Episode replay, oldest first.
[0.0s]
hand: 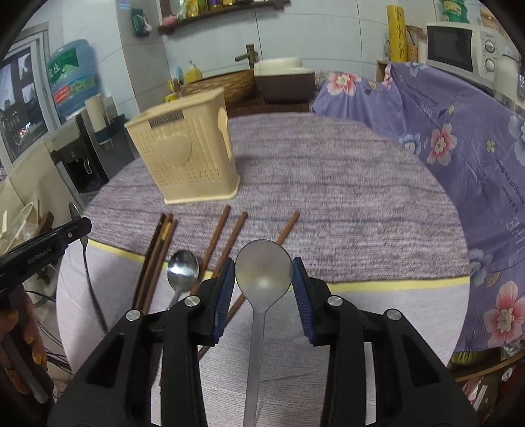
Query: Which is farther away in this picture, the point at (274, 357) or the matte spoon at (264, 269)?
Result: point at (274, 357)
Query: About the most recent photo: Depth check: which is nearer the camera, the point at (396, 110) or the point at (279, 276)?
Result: point at (279, 276)
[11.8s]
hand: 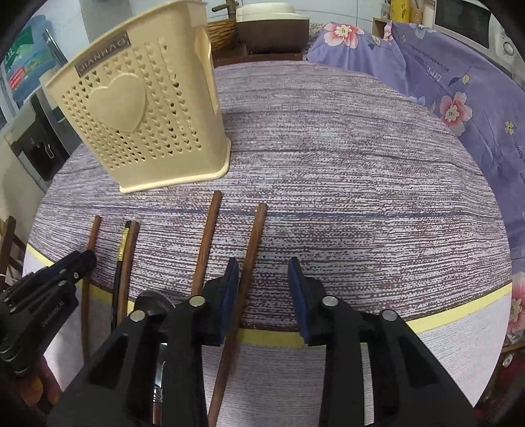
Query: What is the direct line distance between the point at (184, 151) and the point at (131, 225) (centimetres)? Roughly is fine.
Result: 8
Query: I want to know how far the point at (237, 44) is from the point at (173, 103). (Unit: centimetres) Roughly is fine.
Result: 76
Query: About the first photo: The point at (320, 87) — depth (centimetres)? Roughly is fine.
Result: 68
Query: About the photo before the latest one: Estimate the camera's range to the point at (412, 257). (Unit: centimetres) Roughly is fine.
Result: 18
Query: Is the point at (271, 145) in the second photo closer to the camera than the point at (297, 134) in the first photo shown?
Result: yep
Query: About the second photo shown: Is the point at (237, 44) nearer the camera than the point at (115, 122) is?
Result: nope
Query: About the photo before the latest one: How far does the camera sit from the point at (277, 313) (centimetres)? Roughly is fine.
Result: 17
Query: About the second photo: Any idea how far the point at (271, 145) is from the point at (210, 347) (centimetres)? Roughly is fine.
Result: 19
